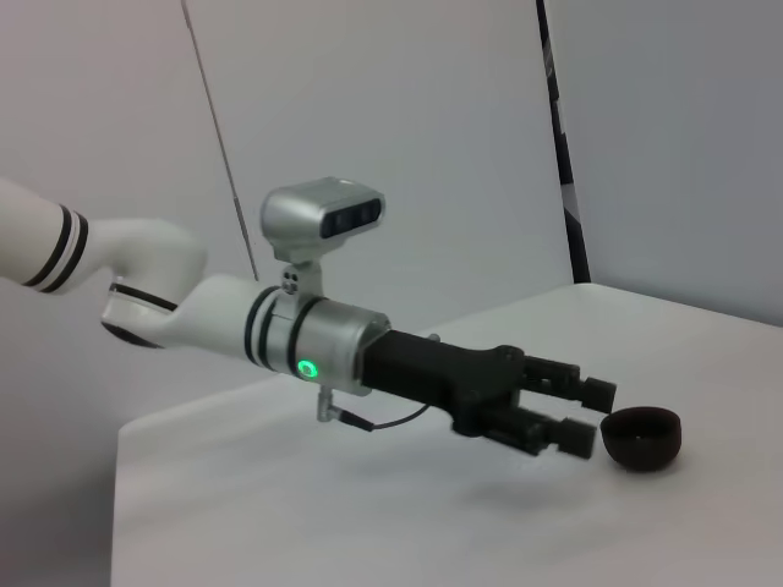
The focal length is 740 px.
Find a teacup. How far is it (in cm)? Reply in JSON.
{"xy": [644, 438], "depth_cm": 50.2}
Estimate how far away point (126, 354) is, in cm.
78.2
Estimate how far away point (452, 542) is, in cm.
45.7
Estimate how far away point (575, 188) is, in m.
0.95
